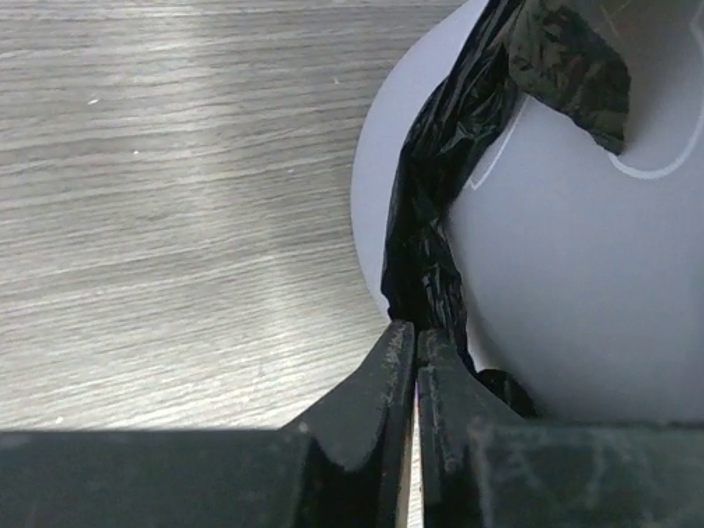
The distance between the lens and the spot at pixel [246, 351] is 0.256 m.
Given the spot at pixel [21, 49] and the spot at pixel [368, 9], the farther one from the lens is the spot at pixel [368, 9].
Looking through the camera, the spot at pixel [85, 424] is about 0.239 m away.
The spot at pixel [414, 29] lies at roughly 0.267 m from the camera.
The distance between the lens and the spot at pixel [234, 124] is 0.246 m.
